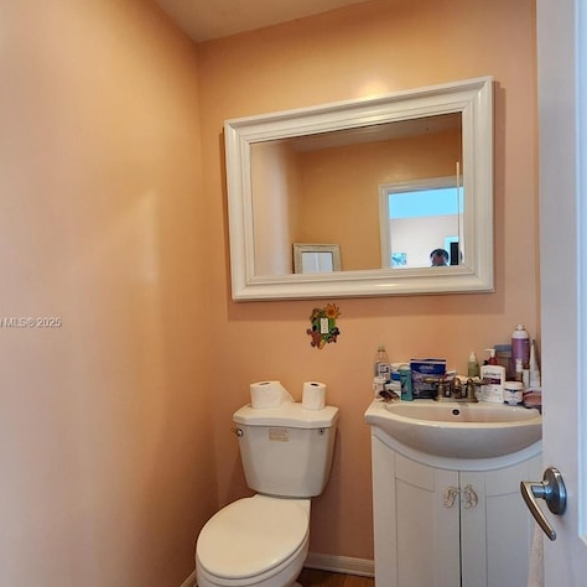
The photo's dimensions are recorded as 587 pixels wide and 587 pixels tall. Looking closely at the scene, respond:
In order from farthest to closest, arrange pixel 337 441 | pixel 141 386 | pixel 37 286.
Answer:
pixel 337 441
pixel 141 386
pixel 37 286

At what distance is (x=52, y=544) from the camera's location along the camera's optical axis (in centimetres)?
108

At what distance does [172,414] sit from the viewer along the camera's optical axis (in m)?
1.64

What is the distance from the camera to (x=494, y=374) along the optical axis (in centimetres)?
144

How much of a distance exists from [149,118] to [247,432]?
1286 millimetres

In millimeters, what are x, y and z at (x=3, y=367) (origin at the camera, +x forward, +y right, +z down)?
(1005, -713, 184)

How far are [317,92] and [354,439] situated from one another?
1499 millimetres

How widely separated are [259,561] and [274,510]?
28cm

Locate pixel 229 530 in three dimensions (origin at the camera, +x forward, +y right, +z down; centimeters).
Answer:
(135, -22, 81)

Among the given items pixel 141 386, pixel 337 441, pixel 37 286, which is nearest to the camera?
pixel 37 286

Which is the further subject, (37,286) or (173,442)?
(173,442)

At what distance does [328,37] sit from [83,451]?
1816mm

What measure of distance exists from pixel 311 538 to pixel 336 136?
180cm

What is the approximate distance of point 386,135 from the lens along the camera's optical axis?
1.71 meters

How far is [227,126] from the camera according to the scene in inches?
73.9

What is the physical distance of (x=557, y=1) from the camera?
60 cm

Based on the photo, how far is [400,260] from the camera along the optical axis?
1.67m

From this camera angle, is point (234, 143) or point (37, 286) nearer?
point (37, 286)

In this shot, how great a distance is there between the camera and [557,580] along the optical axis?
59 centimetres

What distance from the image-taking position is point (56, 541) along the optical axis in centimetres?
109

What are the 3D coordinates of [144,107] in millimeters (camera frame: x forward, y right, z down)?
(1596, -557, -690)

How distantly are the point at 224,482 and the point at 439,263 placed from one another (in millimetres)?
1414

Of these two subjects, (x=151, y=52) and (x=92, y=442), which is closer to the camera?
(x=92, y=442)
